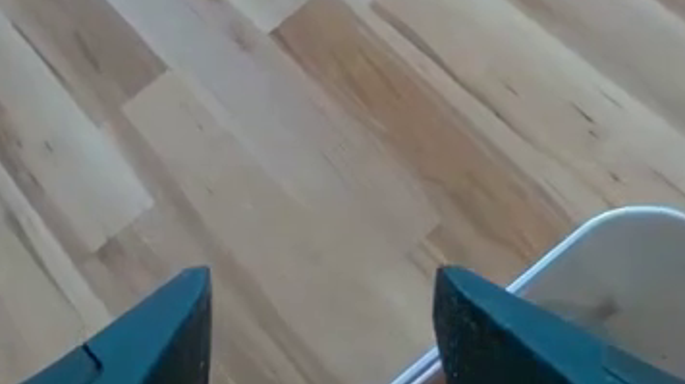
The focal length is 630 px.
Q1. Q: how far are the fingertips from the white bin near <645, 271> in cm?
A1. About 13.0 centimeters.

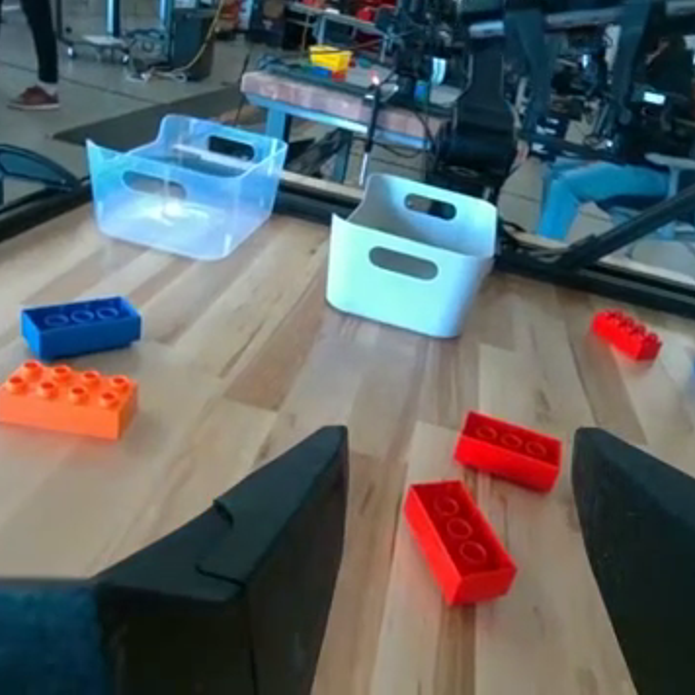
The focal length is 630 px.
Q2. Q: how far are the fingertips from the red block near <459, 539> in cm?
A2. About 21.6 centimeters.

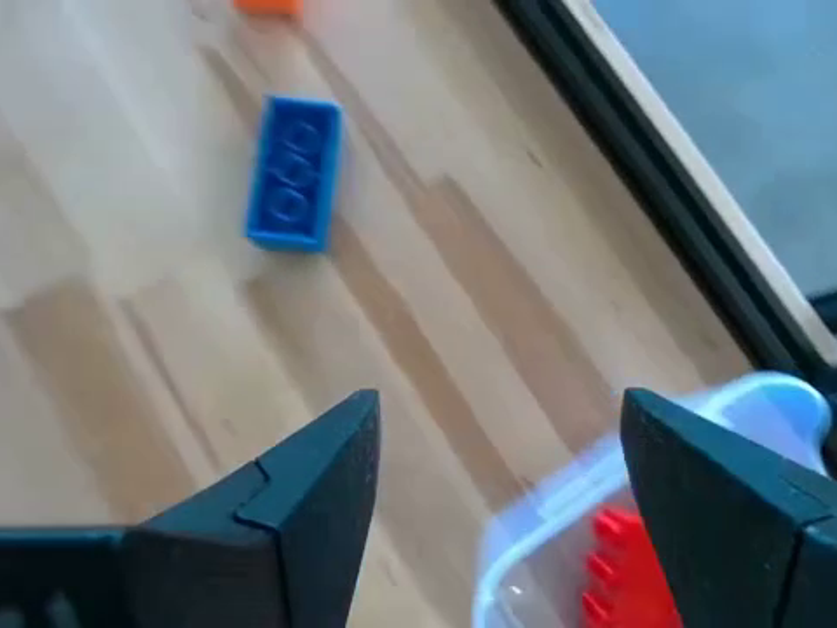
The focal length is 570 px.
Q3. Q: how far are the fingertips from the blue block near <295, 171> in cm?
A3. About 18.1 centimeters.

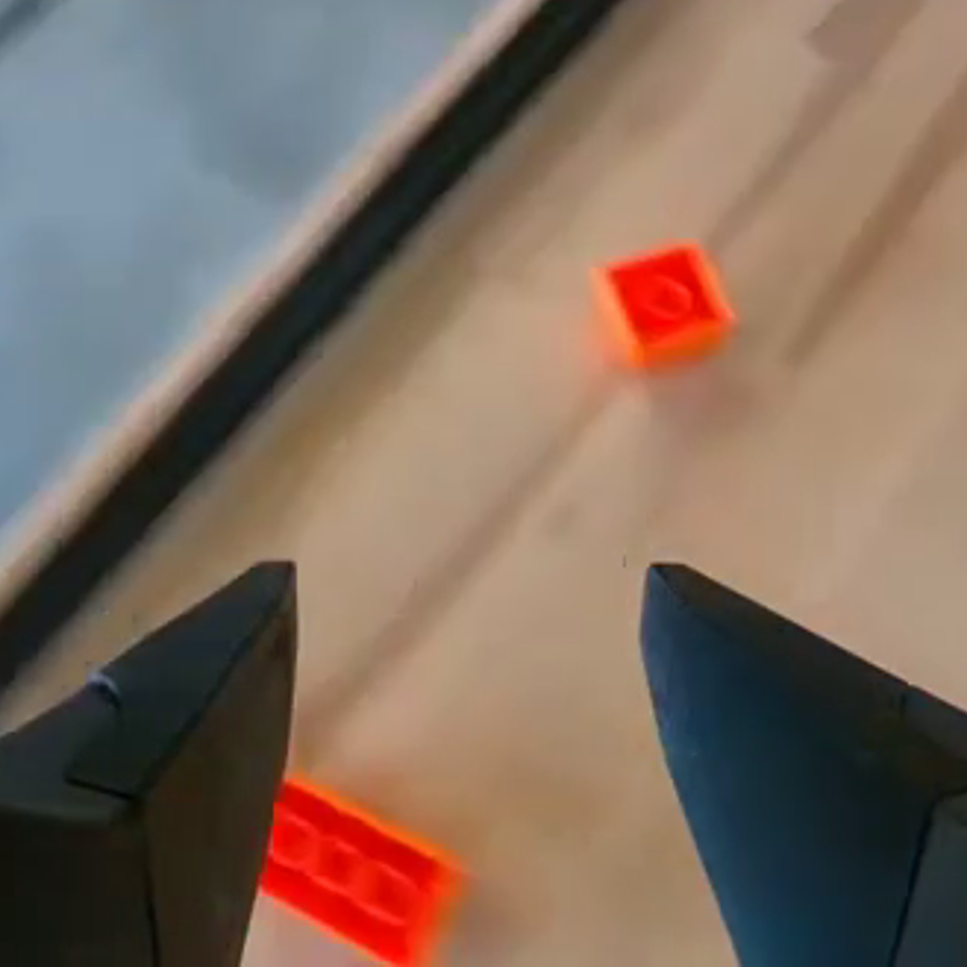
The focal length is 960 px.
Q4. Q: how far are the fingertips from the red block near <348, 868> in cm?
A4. About 18.8 centimeters.

